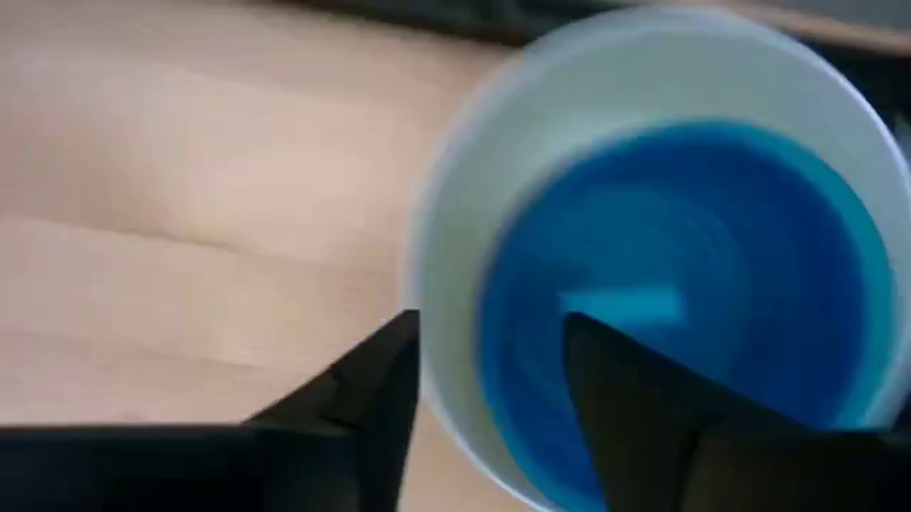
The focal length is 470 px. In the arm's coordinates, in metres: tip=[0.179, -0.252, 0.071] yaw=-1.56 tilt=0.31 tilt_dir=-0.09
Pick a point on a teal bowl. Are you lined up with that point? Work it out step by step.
Teal bowl: pixel (683, 300)
Spot straight below the gripper: (483, 308)
Error right in the image: about 0.073 m
Error up in the image: about -0.001 m
Image right, in the arm's axes = (cos(yaw), sin(yaw)) = (cos(-1.56), sin(-1.56)) = (0.011, -1.000)
Image up, in the arm's axes = (-sin(yaw), cos(yaw)) = (1.000, 0.011)
Move = error right * image right + error up * image up = 0.073 * (0.011, -1.000) + (-0.001) * (1.000, 0.011) = (0.000, -0.073) m
Target = tip + move = (0.179, -0.252) + (0.000, -0.073) = (0.179, -0.325) m
Distance to move = sqrt(0.000^2 + (-0.073)^2) = 0.073 m
Lined up (within 0.02 m)? 0.073 >= 0.02, so no
